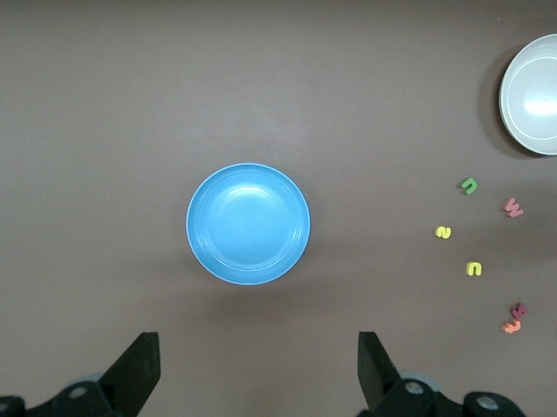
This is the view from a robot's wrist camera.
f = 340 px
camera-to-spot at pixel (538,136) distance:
22.9 inches
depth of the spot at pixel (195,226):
21.3 inches
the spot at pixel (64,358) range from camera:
22.1 inches
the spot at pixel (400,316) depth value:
23.6 inches
